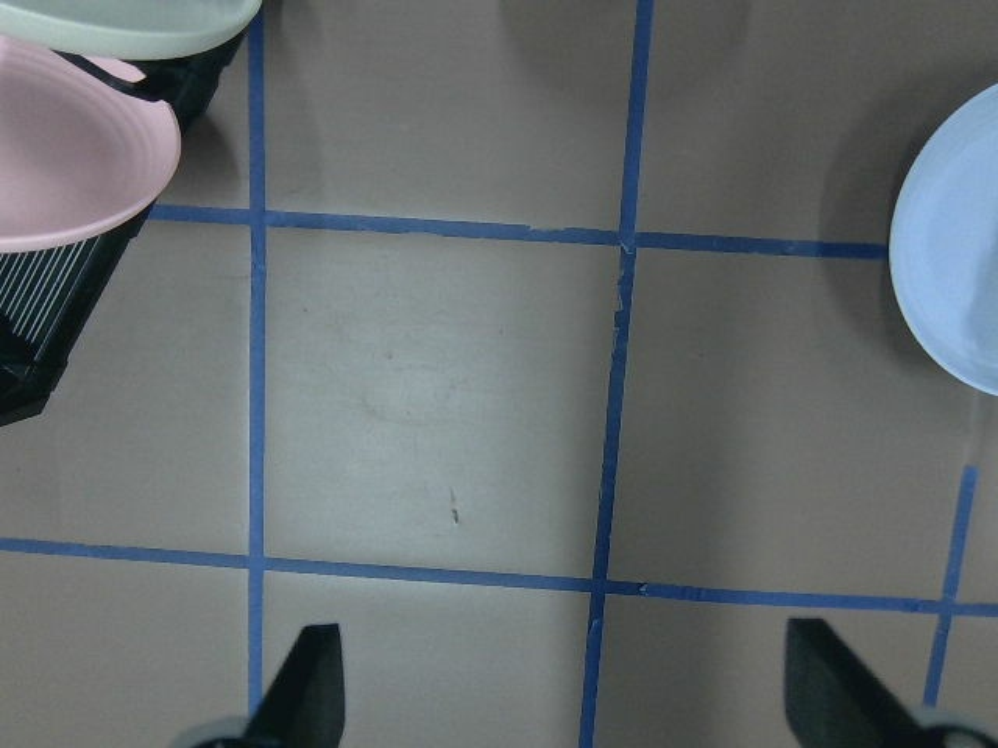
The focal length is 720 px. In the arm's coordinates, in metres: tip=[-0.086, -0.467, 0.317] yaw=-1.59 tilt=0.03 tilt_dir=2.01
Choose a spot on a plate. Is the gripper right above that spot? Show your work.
Plate: pixel (944, 226)
Going straight down, the gripper lands at: (537, 400)
Gap right in the picture ≈ 0.259 m
Gap up in the picture ≈ 0.110 m
Picture right, in the arm's axes = (cos(yaw), sin(yaw)) = (cos(-1.59), sin(-1.59)) = (-0.019, -1.000)
Picture up, in the arm's axes = (-sin(yaw), cos(yaw)) = (1.000, -0.019)
Move = gap right × picture right + gap up × picture up = 0.259 × (-0.019, -1.000) + 0.110 × (1.000, -0.019) = (0.105, -0.261) m
Target = tip + move = (-0.086, -0.467) + (0.105, -0.261) = (0.019, -0.728) m
Distance to move = √(0.105² + (-0.261)²) = 0.281 m
Lined up (within 0.02 m)? 0.281 ≥ 0.02, so no
